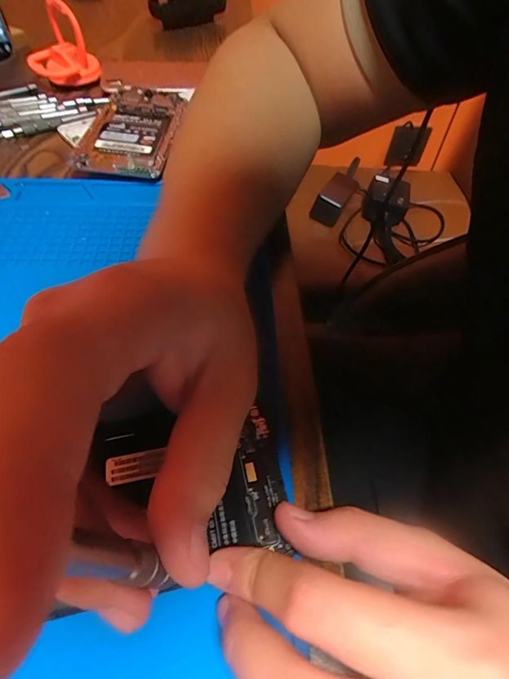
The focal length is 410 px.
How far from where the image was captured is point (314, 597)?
11.9 cm

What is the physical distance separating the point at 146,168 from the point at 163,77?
229 mm

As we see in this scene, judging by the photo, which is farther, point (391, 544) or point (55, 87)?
point (55, 87)

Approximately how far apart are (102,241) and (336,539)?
0.231m

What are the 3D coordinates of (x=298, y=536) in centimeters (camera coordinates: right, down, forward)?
(1.6, 7.3, 15.2)

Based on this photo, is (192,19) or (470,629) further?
(192,19)

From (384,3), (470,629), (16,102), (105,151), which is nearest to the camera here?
(470,629)

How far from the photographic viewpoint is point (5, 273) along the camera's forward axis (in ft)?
0.848

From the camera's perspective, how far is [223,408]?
0.133 m

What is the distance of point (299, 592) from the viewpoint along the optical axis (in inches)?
4.73

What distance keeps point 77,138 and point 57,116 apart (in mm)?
55

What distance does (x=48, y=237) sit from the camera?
27.8 centimetres

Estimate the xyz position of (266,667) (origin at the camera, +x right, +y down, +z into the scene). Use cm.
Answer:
(0.3, 9.1, 11.4)

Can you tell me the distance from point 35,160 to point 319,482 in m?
0.344

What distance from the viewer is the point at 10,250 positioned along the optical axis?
0.268 metres

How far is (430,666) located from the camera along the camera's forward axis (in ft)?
0.347

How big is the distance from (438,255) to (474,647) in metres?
0.492

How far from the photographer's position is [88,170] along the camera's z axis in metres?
0.318

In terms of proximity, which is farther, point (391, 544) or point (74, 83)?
point (74, 83)

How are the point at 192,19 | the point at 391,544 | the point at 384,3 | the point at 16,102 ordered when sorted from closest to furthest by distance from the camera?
the point at 391,544, the point at 384,3, the point at 16,102, the point at 192,19

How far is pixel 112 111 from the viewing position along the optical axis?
1.199ft

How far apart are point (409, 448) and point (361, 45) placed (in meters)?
0.325

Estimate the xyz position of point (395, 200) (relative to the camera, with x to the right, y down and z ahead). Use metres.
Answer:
(0.271, -0.266, 0.789)
